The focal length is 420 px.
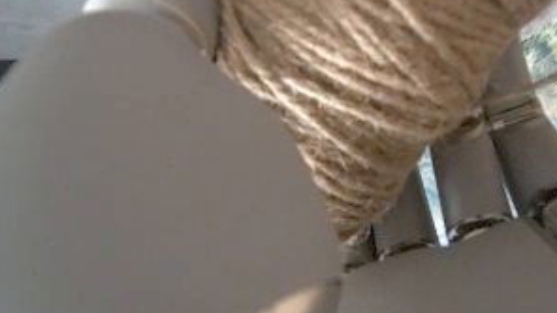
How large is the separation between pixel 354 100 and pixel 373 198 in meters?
0.02

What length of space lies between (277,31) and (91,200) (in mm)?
42

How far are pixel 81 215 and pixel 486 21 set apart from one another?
0.07 meters

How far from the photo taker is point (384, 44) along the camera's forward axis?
7.0 cm

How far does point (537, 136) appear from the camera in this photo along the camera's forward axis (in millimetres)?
98

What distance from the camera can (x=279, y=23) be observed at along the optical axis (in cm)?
7.6

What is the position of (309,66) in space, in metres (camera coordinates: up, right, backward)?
(0.015, 0.006, -0.076)

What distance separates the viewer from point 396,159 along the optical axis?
8.5 cm

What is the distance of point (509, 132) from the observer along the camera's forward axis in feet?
0.34

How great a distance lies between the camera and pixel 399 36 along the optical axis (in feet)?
0.23

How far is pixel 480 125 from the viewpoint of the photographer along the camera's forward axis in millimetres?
104

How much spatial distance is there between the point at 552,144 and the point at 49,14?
1.42 metres

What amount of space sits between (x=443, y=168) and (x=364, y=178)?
0.101ft

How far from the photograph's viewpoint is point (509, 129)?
10.3cm

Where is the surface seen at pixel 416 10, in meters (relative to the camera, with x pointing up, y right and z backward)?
(0.022, 0.023, -0.067)

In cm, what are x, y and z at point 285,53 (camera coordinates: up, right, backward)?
(1.7, 0.2, -7.7)

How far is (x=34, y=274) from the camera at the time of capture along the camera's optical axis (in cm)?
4.6
